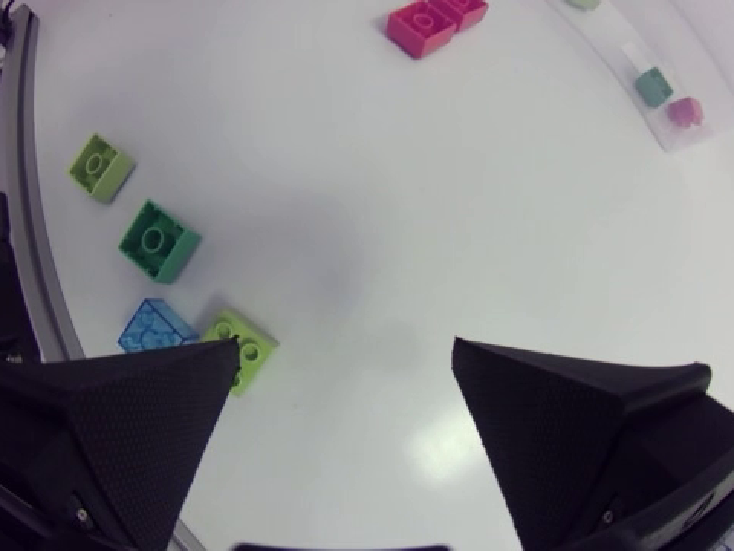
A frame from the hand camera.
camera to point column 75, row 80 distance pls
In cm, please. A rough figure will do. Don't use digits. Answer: Seventeen centimetres
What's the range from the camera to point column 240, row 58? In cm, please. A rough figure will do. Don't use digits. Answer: Nineteen centimetres
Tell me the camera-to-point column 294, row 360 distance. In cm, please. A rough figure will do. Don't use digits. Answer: Seventeen centimetres
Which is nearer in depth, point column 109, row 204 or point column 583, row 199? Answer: Point column 109, row 204
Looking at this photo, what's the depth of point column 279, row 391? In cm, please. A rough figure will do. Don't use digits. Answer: Seventeen centimetres
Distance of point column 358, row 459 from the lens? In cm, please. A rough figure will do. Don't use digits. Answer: Seventeen centimetres
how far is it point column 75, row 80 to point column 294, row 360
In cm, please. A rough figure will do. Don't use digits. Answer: Twenty-eight centimetres
